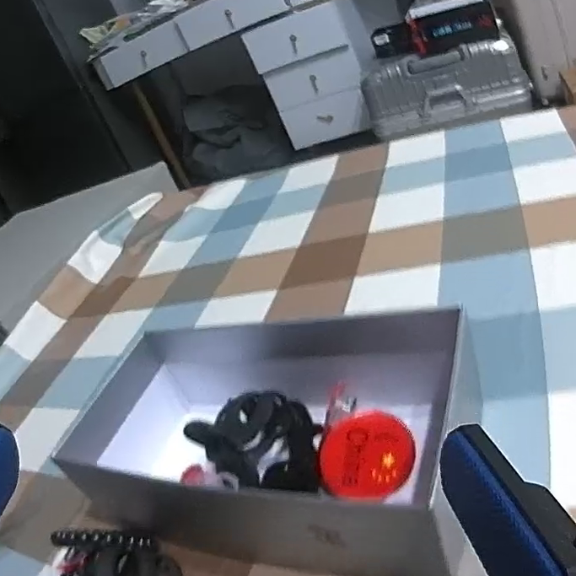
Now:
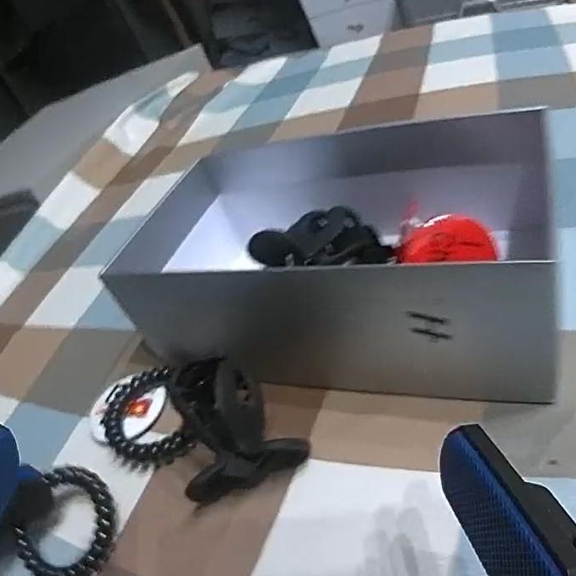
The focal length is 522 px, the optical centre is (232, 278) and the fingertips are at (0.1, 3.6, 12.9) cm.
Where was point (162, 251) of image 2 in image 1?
[104, 434]
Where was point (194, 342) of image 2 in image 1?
[135, 516]
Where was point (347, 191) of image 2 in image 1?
[282, 371]
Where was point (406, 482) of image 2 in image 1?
out of view
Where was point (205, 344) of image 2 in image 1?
[144, 519]
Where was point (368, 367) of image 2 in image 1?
[286, 552]
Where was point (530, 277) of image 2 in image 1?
[410, 517]
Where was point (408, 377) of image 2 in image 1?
[322, 562]
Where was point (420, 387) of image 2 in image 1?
[333, 568]
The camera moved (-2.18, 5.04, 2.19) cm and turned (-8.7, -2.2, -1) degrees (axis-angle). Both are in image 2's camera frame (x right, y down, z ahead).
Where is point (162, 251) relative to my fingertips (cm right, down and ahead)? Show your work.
In image 1: (104, 434)
Lens distortion: too large to triangulate
Depth by eye ≈ 25.5 cm
Right of the camera = (x − centre x) × depth / focal length = (162 − 232) × 25.5 / 522 = -3.4 cm
Down from the camera = (y − centre y) × depth / focal length = (251 − 278) × 25.5 / 522 = -1.3 cm
From the fingertips = (right, down, depth) − fingertips = (-3.4, -1.3, 25.5) − (0.1, 3.6, 12.9) = (-3.5, -4.9, 12.6) cm
Between the fingers? no
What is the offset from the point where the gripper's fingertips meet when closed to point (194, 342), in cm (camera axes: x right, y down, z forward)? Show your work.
In image 1: (135, 516)
Lens distortion: too large to triangulate
Depth by eye ≈ 22.7 cm
Right of the camera = (x − centre x) × depth / focal length = (194 − 232) × 22.7 / 522 = -1.7 cm
Down from the camera = (y − centre y) × depth / focal length = (342 − 278) × 22.7 / 522 = 2.8 cm
From the fingertips = (right, down, depth) − fingertips = (-1.7, 2.8, 22.7) − (0.1, 3.6, 12.9) = (-1.8, -0.8, 9.8) cm
Between the fingers? no
